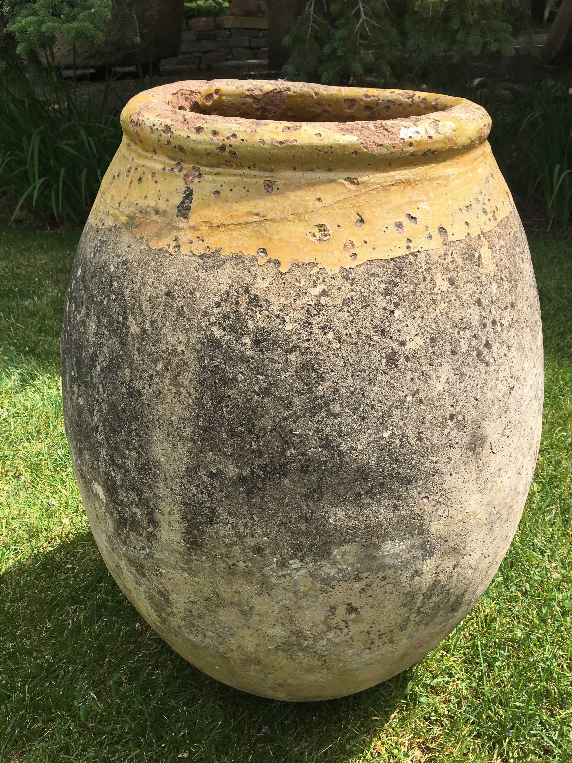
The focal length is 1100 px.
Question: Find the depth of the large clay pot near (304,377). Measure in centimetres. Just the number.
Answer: 131.4

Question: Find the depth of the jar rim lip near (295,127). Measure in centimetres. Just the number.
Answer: 131.2

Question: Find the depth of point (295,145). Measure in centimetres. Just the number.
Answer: 129.9

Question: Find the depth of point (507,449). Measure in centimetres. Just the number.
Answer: 144.2

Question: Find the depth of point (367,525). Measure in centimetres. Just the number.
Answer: 136.0

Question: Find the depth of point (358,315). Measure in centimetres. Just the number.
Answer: 131.8

